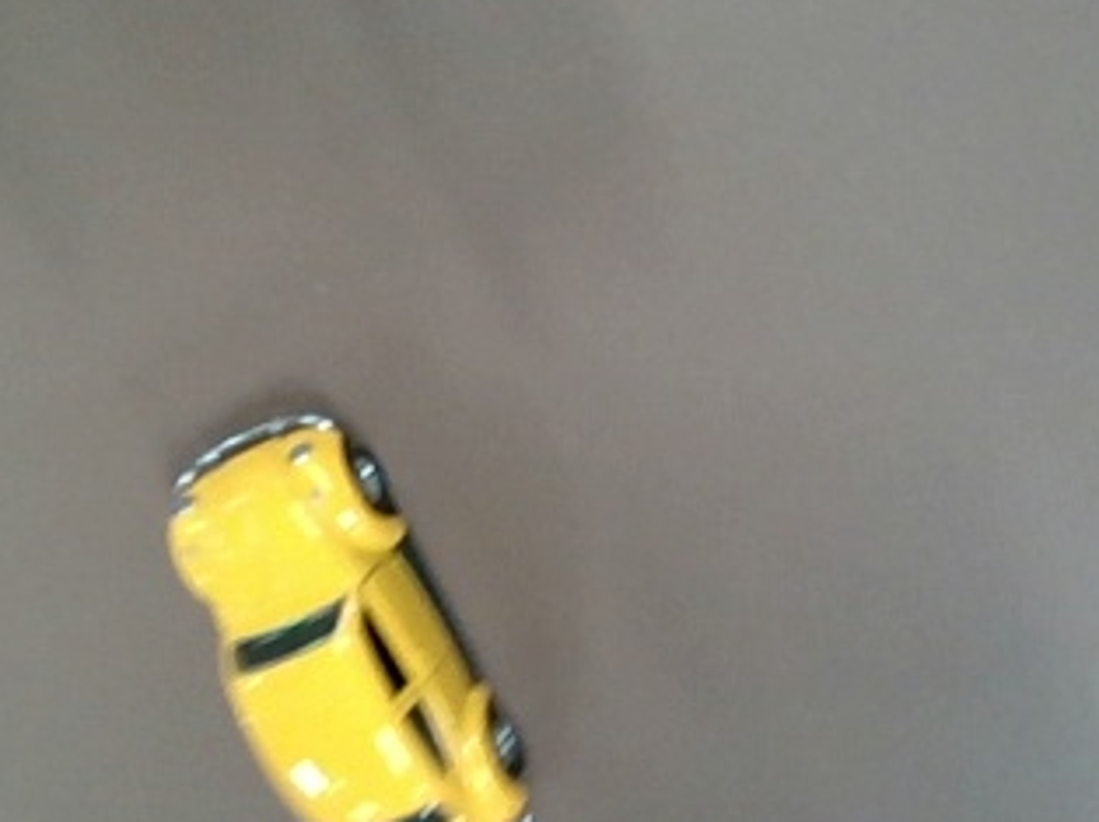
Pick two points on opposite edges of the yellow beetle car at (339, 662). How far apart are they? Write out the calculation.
True size ≈ 5.0 cm
Edges: (236, 716), (444, 609)
Size in pixels = √((444 - 236)² + (716 - 609)²) = 234 px
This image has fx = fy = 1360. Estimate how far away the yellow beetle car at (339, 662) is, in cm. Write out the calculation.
Depth = focal length × true size / size in pixels = 1360 × 5.0 / 234 = 29.1 cm
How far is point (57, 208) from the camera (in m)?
0.298
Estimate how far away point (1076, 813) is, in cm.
28.7
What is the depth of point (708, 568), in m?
0.290
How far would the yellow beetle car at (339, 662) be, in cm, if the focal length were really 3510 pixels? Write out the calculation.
Depth = focal length × true size / size in pixels = 3510 × 5.0 / 234 = 75.0 cm
